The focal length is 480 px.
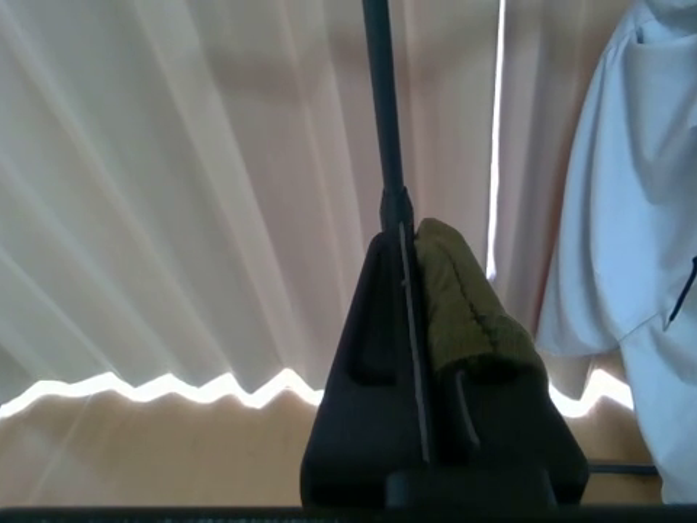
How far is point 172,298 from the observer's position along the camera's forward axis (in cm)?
102.0

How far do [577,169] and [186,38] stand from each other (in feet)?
1.824

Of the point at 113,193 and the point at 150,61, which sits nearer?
the point at 150,61

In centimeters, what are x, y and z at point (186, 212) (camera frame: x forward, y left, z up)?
(84.4, 28.0, 8.5)

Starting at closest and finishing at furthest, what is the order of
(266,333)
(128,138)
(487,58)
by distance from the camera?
(487,58)
(128,138)
(266,333)

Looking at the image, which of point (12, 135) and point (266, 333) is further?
point (266, 333)

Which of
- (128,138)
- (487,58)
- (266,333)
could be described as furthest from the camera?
(266,333)

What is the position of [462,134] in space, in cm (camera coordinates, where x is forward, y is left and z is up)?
(66.6, -16.3, 18.1)

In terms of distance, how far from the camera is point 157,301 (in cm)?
102.8

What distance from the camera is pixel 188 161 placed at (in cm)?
76.5

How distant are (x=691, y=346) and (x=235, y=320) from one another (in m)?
0.837

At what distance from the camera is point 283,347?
1124 millimetres

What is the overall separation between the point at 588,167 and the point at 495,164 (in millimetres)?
133

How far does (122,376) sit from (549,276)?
108.0cm

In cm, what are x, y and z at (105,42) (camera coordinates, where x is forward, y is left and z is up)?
(63.8, 31.7, 28.6)

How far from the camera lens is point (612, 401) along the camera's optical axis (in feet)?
3.585

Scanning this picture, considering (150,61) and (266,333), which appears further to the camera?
(266,333)

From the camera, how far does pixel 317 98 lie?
0.667 m

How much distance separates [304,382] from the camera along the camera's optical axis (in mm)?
1235

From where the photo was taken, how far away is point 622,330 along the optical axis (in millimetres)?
592

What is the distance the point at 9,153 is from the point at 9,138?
3.1 cm

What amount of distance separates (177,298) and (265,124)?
1.568 feet

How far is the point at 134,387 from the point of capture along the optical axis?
4.287 ft
